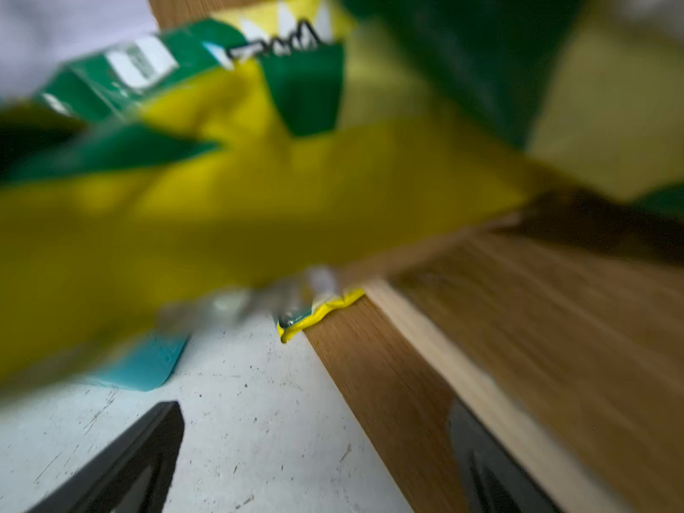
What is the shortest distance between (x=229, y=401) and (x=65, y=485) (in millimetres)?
172

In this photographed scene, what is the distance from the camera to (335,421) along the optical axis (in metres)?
0.202

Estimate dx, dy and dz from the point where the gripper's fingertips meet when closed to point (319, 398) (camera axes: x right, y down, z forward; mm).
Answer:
(-8, 48, 118)

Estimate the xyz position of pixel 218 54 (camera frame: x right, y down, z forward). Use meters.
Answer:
(-0.031, -0.047, 0.068)

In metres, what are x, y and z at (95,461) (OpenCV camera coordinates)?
(-0.058, 0.045, 0.062)

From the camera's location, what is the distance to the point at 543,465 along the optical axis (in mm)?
45

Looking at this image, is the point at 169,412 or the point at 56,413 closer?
the point at 169,412

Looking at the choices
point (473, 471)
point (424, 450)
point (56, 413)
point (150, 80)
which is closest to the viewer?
point (150, 80)

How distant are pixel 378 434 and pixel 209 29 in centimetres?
19.7

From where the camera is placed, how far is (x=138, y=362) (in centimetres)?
21.3

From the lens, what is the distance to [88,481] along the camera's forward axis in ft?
0.187

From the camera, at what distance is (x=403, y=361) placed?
0.206 meters

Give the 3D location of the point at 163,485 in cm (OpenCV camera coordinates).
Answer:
(-5.3, 6.4, 8.1)

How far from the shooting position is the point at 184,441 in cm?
19.8

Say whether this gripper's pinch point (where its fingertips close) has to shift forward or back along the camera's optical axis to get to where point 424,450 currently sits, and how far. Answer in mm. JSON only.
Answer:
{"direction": "forward", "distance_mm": 76}

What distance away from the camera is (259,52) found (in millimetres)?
70

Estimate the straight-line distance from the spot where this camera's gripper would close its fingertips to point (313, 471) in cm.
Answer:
11.8

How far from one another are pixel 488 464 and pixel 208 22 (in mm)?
129

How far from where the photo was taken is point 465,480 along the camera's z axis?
0.095m

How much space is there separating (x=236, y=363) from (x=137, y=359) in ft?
0.252

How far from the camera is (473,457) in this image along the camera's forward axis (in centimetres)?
8.9

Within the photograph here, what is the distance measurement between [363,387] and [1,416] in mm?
312

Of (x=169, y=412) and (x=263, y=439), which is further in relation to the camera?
(x=263, y=439)

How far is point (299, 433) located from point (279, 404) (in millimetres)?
25

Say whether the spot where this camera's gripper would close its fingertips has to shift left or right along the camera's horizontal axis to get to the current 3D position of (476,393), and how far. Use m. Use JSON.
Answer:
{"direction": "right", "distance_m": 0.031}

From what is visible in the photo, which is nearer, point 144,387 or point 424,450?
point 424,450

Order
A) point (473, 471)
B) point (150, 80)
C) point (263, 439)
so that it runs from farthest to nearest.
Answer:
point (263, 439) → point (473, 471) → point (150, 80)
